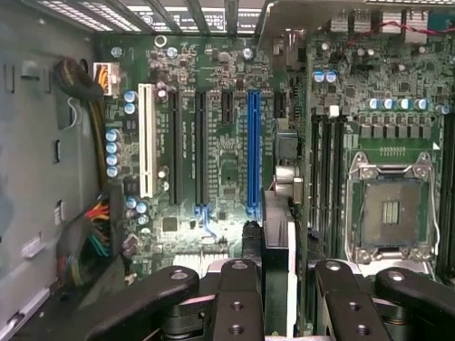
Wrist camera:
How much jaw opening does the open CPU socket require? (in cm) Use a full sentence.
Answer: A grasp on the open CPU socket requires a jaw opening of about 7.7 centimeters.
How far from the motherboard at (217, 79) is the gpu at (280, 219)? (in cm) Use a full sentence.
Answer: Measured point to point, the gpu and the motherboard are 16.7 centimeters apart.
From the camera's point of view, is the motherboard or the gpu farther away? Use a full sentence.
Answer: Of the gpu and the motherboard, the camera is farther from the motherboard.
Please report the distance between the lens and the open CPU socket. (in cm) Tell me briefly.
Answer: The depth of the open CPU socket is 29.9 centimeters.
